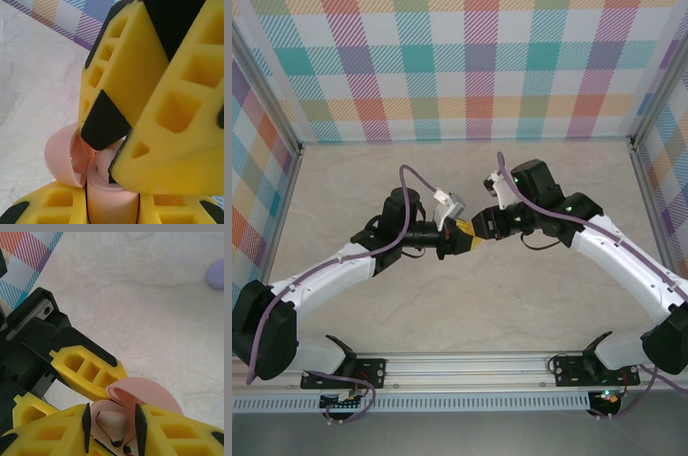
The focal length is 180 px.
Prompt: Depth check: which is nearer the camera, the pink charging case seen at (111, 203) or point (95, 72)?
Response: The pink charging case seen at (111, 203), I think.

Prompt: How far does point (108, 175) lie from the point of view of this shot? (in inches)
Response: Approximately 2.6 in.

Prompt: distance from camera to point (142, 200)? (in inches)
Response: Estimated at 2.4 in.

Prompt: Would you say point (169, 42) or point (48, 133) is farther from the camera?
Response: Point (48, 133) is deeper.

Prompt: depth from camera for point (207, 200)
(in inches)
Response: About 2.4 in from the camera.

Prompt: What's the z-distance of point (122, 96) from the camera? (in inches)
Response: Estimated at 3.1 in.

